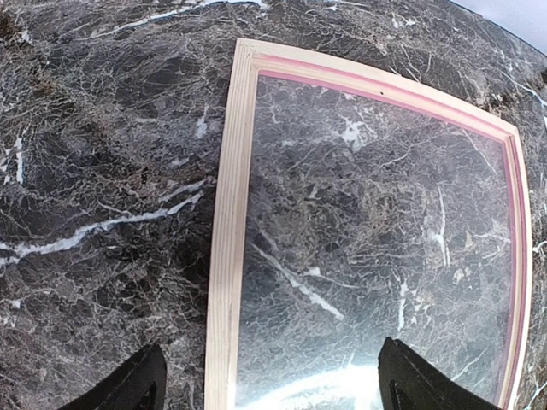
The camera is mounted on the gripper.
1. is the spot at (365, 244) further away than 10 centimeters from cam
Yep
